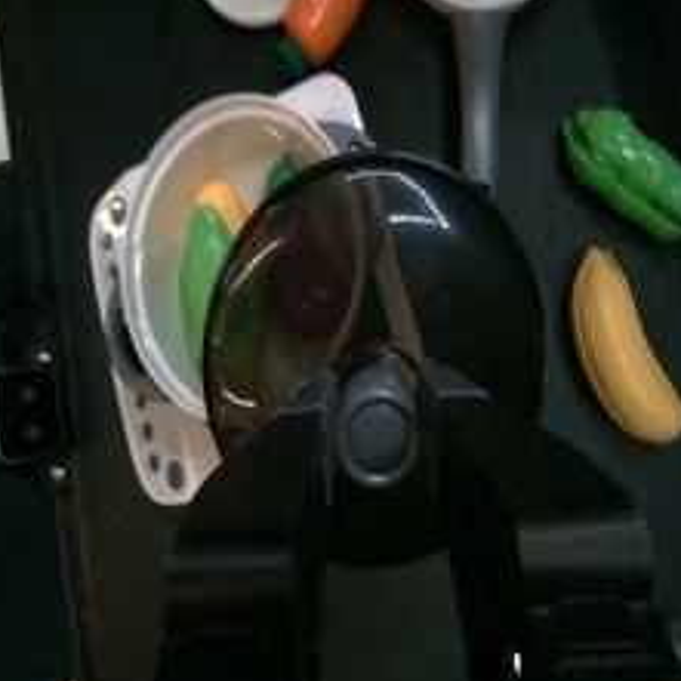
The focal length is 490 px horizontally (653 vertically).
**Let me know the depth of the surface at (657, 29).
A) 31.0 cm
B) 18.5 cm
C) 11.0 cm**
A

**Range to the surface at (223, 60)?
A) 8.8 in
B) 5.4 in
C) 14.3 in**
C

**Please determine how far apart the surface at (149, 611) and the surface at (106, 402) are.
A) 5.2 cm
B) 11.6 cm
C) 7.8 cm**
B

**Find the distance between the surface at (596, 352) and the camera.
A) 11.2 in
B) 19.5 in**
A

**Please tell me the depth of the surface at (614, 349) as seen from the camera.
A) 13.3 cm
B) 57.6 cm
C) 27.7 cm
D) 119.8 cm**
C

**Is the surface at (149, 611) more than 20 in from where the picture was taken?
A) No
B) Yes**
A

